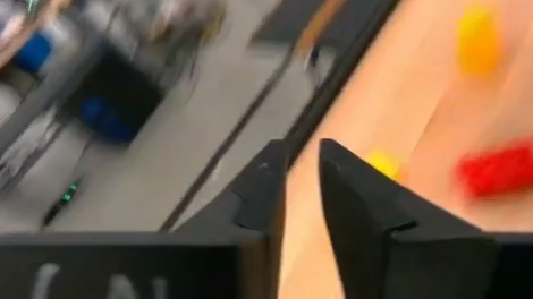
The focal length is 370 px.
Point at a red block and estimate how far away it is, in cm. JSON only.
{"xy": [509, 169], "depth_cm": 26.9}
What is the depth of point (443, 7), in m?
0.439
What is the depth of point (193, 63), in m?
2.521
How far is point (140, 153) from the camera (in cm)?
215.2
